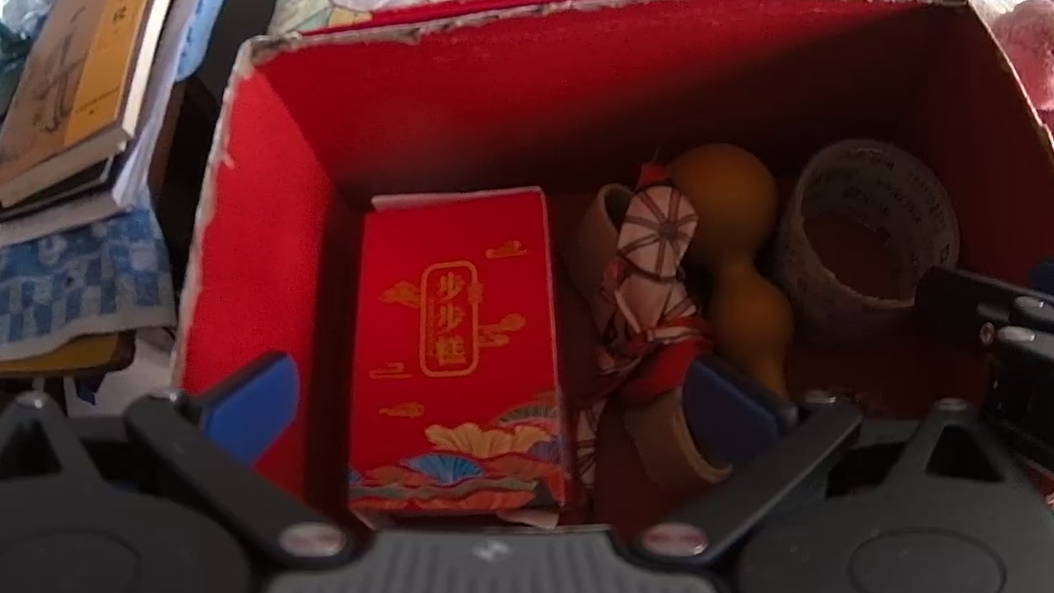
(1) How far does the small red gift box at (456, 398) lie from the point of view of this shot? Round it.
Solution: 22 cm.
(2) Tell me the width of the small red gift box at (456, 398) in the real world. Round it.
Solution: 8 cm.
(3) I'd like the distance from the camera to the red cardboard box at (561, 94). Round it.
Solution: 24 cm.
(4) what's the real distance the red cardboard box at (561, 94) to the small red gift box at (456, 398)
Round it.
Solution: 13 cm.
